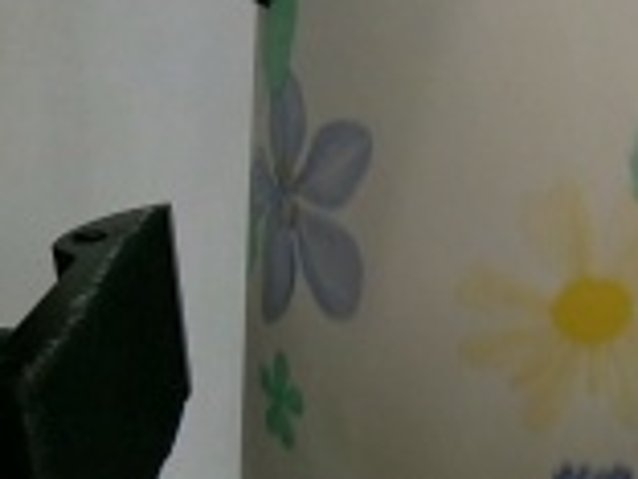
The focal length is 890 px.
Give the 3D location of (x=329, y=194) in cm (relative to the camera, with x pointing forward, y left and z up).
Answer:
(6.9, -0.1, 0.3)

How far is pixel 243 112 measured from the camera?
21.4 cm

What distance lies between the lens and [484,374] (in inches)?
2.58

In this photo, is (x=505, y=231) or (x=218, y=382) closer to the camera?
(x=505, y=231)

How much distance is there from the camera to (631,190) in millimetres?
62

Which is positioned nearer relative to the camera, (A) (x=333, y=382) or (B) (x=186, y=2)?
(A) (x=333, y=382)

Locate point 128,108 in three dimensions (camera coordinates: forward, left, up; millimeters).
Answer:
(212, 43, 30)

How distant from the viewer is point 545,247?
0.207 feet

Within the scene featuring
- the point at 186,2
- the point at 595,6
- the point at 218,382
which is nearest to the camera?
the point at 595,6

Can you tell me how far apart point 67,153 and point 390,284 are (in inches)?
6.06

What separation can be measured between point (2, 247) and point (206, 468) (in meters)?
0.065

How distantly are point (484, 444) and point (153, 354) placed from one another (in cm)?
4.2

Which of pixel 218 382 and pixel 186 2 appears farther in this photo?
pixel 186 2

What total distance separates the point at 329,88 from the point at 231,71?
15.4 centimetres

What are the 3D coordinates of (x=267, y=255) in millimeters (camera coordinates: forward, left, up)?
(76, 4, -2)

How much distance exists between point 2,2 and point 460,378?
186 millimetres

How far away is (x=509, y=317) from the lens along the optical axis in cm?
6.4

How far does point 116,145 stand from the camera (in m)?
0.208

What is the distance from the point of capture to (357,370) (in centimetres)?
7.0

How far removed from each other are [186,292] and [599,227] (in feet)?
0.472

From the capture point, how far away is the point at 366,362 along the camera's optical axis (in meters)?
0.069

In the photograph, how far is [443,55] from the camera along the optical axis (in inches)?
2.46

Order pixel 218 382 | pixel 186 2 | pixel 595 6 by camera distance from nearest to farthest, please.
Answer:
pixel 595 6 → pixel 218 382 → pixel 186 2
